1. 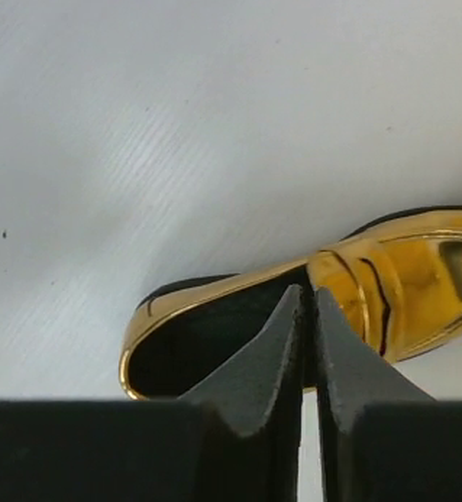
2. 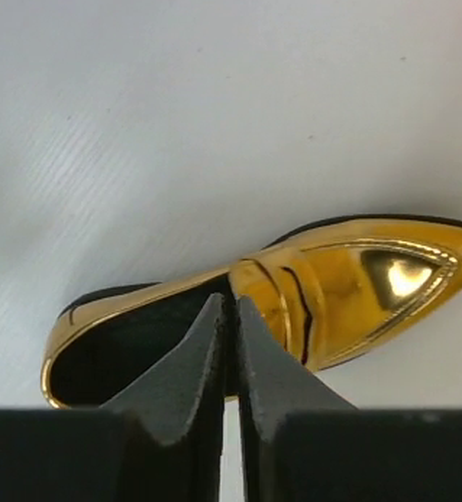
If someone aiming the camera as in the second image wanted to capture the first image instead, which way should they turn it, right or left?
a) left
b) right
a
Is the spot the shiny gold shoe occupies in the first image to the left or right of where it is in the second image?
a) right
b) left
a
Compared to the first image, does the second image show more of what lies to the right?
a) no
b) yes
b
